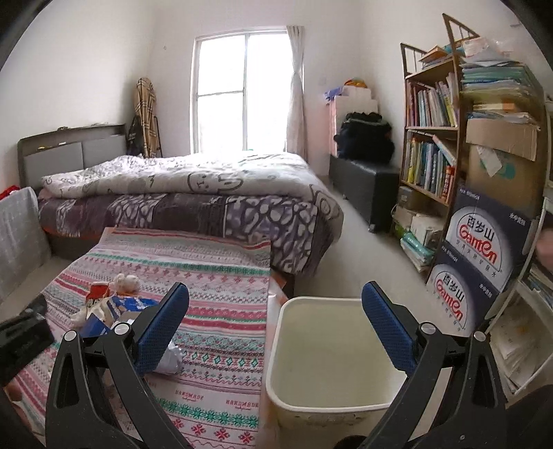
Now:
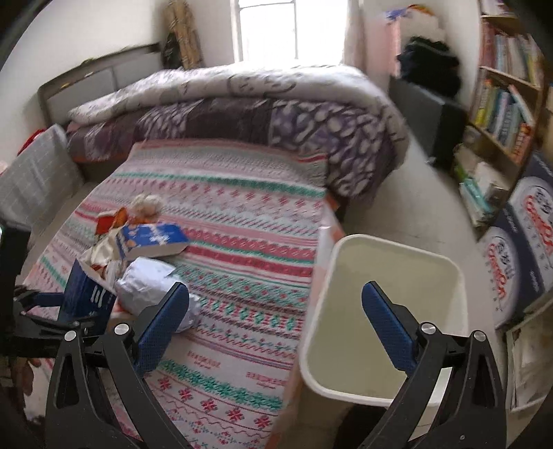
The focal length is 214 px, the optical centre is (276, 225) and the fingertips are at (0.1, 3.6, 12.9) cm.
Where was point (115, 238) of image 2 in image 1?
[106, 304]
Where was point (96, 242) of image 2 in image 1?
[91, 305]
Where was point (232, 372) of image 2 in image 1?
[214, 401]
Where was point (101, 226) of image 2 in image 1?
[95, 292]
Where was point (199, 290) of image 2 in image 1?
[180, 346]
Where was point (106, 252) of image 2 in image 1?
[99, 314]
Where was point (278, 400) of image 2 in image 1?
[255, 418]
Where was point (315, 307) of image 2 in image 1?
[271, 350]
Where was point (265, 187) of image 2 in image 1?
[223, 270]
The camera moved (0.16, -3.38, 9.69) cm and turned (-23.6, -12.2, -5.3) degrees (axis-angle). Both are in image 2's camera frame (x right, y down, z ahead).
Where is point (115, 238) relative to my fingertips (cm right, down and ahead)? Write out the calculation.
Same point in image 1: (106, 304)
Lens distortion: too large to triangulate
Estimated depth ~ 24.4 cm
Right of the camera ~ -23.2 cm
Down from the camera ~ 1.9 cm
From the fingertips = (right, down, depth) - fingertips = (-23.2, 1.9, 24.4) - (0.1, 3.6, 12.9) = (-23.3, -1.7, 11.5) cm
Between the fingers? no
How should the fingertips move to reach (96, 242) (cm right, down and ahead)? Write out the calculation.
Same point in image 1: (91, 305)
Lens distortion: too large to triangulate
Estimated depth ~ 21.9 cm
Right of the camera ~ -25.1 cm
Down from the camera ~ 2.3 cm
From the fingertips = (right, down, depth) - fingertips = (-25.1, 2.3, 21.9) - (0.1, 3.6, 12.9) = (-25.2, -1.3, 9.0) cm
Between the fingers? no
